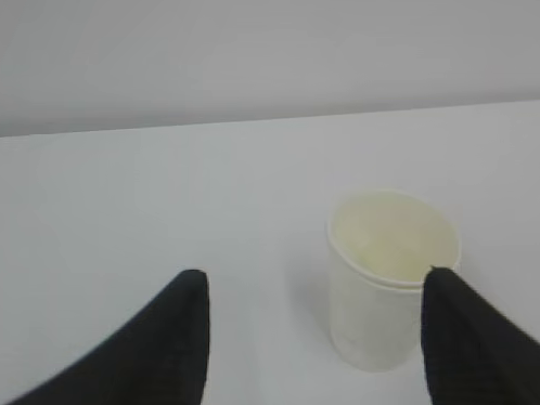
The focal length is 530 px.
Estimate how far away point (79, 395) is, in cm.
7.2
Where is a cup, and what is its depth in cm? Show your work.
Position in the image: (387, 235)
Opposite edges: (392, 191), (397, 364)
Apparent span = sqrt((397 - 392)^2 + (364 - 191)^2) = 173 px
True span ≈ 9.9 cm
Distance = focal length * true span / apparent span = 530 * 9.9 / 173 = 30.3 cm
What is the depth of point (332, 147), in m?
0.49
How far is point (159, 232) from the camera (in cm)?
39.3
